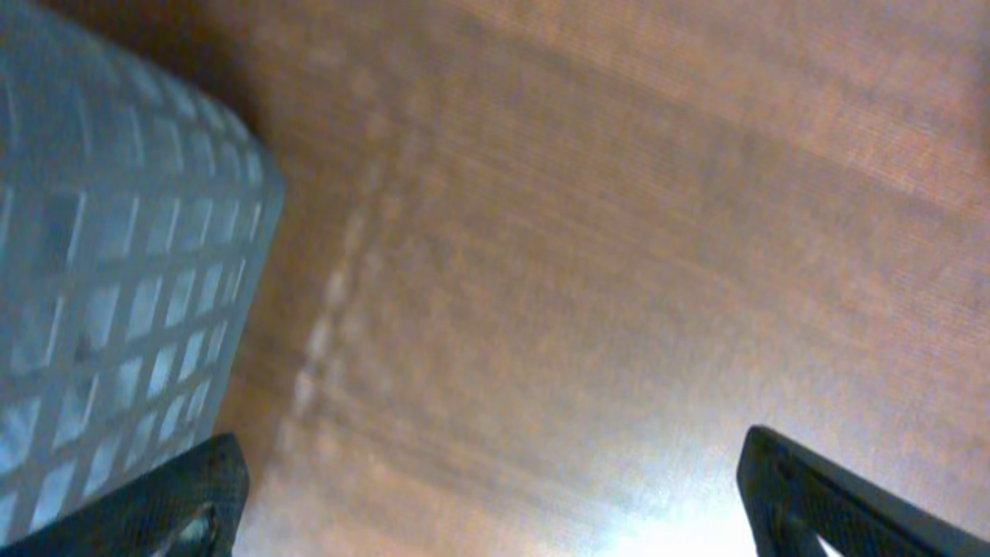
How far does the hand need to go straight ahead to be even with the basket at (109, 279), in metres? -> 0.087 metres
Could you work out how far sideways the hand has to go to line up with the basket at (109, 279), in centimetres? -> left 13.6 centimetres
